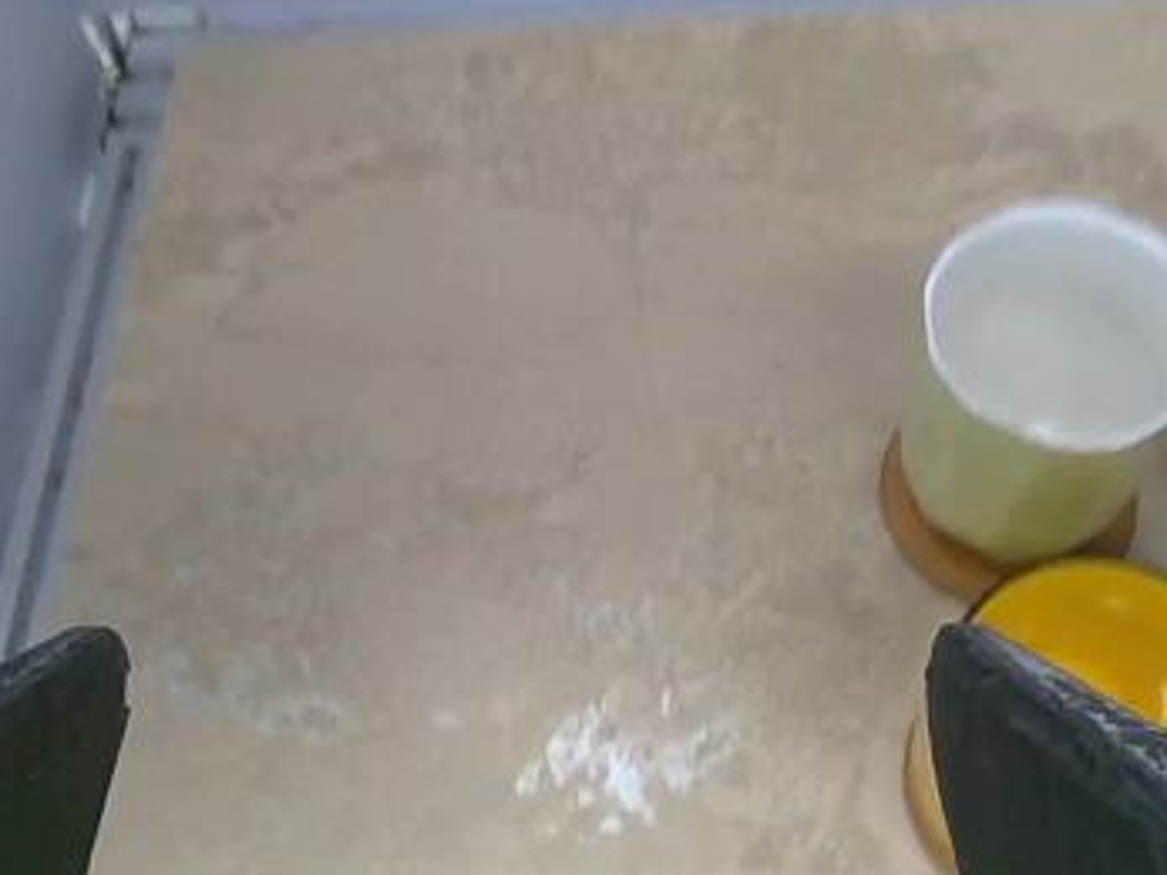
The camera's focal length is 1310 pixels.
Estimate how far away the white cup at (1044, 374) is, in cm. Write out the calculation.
Real span ≈ 11.5 cm
Opposite edges: (959, 539), (1126, 216)
Span in the image = √((1126 - 959)² + (539 - 216)²) = 364 px
Depth = focal length × real span / span in the image = 1310 × 11.5 / 364 = 41.4 cm
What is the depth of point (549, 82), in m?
0.596
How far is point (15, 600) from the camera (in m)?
0.525
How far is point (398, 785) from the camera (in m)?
0.457
